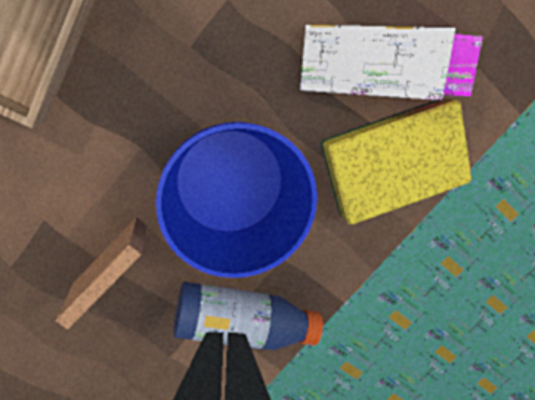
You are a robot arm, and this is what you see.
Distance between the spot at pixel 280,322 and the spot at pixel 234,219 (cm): 9.5
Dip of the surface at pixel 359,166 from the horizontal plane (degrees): 0
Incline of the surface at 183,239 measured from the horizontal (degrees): 82
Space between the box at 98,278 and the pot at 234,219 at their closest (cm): 2.3
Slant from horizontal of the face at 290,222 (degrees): 80
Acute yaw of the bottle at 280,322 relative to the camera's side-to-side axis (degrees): 15
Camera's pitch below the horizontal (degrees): 70
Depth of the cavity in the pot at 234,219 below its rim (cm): 5.9
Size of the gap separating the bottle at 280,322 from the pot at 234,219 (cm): 3.8
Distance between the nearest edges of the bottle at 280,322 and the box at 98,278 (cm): 5.3
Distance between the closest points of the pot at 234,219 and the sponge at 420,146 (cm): 3.1
